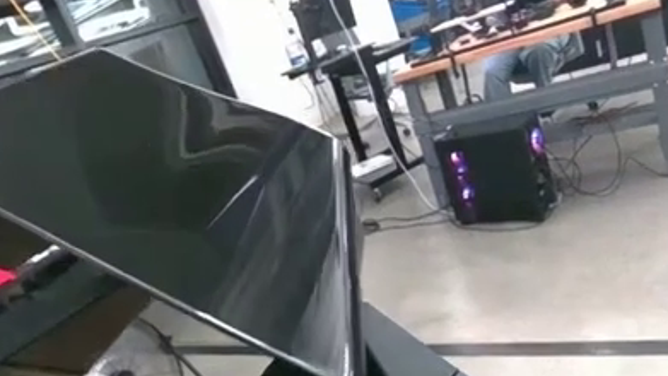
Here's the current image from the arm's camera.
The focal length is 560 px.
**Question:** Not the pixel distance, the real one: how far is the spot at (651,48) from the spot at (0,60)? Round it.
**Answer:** approximately 3.8 m

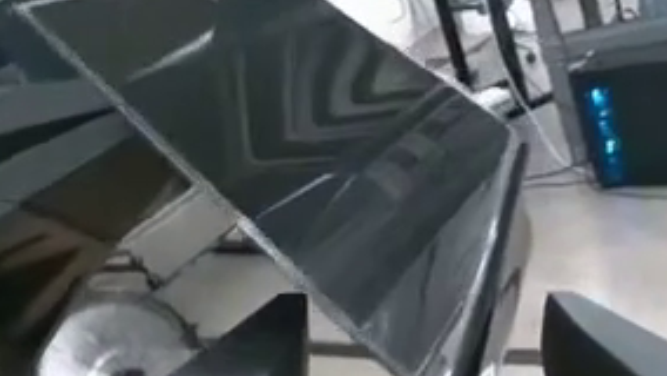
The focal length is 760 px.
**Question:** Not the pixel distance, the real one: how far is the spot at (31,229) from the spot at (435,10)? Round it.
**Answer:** approximately 3.7 m

